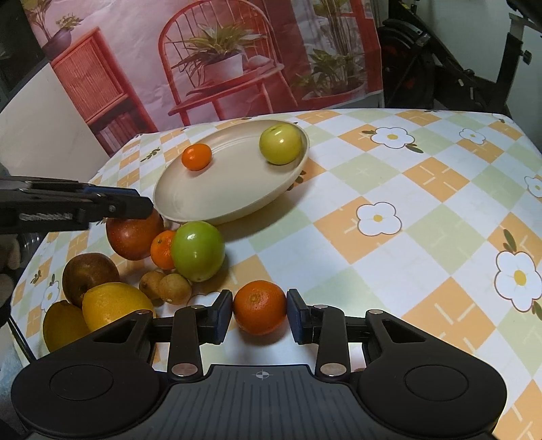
The green fruit near [198, 253] less wide than 6 cm? (yes/no)
Answer: Yes
Between the green fruit near [198, 253] and the exercise bike near [422, 72], which is at greater depth?
Answer: The exercise bike, it's more distant.
Let me know the depth of the large yellow citrus near [110, 301]. Give it in cm.
Answer: Maybe 16.0 cm.
